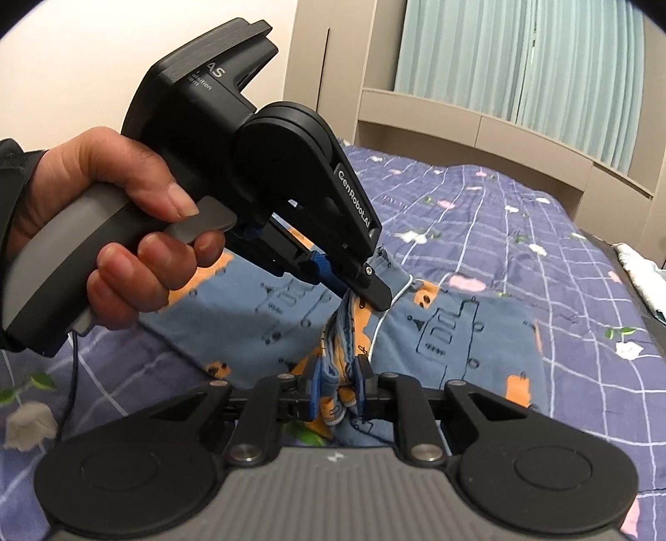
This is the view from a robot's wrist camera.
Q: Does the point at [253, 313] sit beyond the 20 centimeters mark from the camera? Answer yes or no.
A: yes
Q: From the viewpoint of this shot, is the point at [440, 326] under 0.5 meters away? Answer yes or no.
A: yes
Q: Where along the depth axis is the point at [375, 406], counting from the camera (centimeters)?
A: approx. 9.2 centimeters
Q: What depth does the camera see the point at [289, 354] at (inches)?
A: approx. 8.3 inches
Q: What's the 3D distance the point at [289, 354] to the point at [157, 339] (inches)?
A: approx. 4.1 inches
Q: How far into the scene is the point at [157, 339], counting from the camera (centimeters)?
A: approx. 20.8 centimeters
